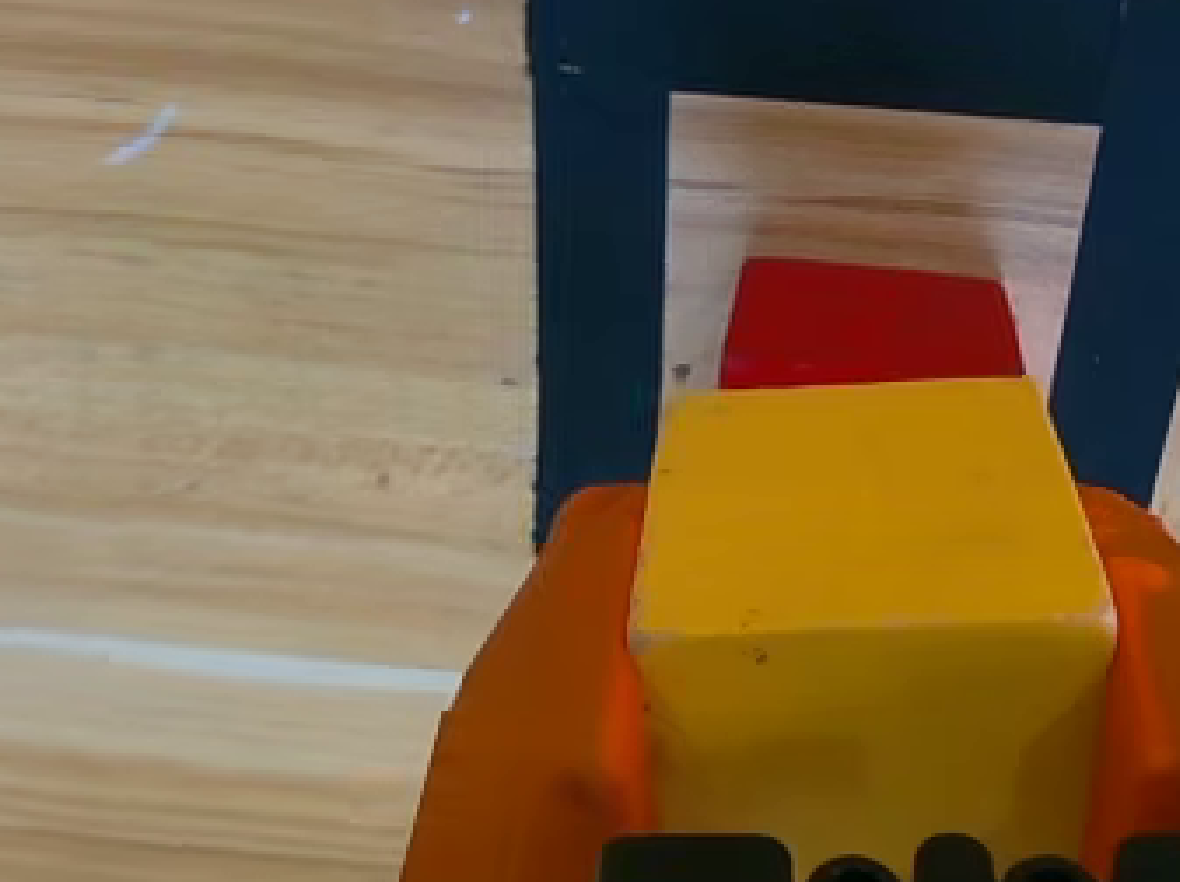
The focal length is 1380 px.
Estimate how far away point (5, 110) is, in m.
0.20
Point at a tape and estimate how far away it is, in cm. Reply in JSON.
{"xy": [597, 260], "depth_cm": 21.0}
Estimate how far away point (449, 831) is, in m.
0.10
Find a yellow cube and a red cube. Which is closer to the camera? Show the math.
Yellow cube: at (870, 516), depth ~ 12.3 cm
Red cube: at (870, 327), depth ~ 19.2 cm
Comparison: 12.3 < 19.2
Answer: yellow cube
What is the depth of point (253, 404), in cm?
22.5
